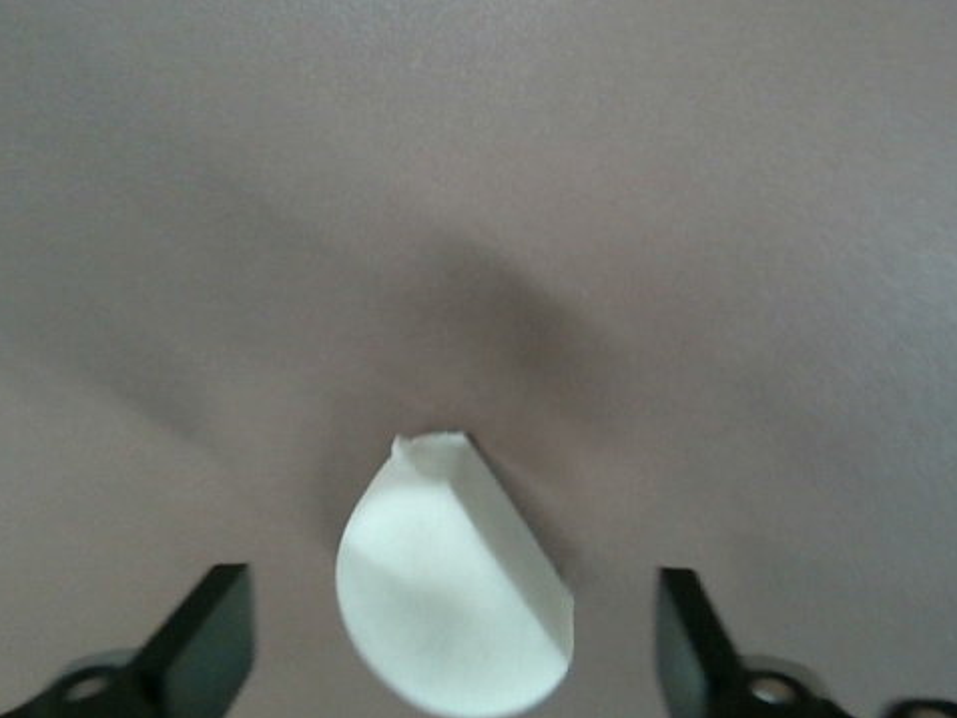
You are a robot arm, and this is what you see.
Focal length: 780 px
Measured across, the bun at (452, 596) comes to 1.9 inches.
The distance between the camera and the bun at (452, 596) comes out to 6.6 inches.
